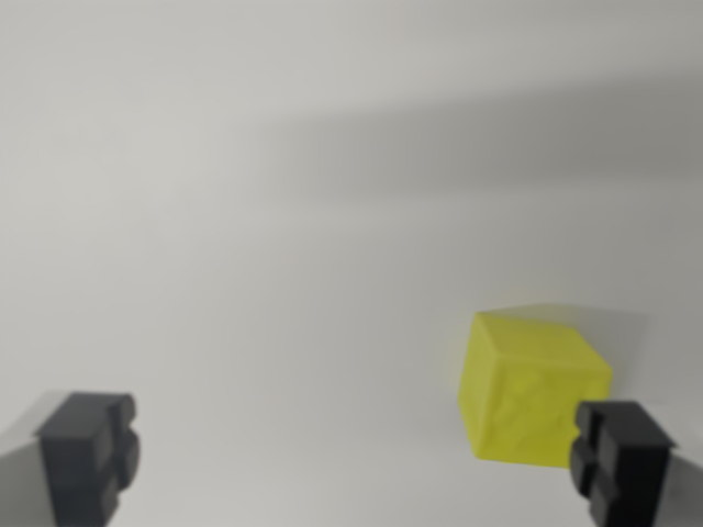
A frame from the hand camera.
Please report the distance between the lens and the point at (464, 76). 0.263 m
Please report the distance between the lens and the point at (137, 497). 0.337 m
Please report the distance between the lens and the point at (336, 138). 0.272 m
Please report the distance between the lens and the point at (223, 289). 0.297 m
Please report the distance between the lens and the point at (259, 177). 0.279 m
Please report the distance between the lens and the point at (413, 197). 0.280 m
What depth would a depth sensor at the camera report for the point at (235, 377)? 0.312 m
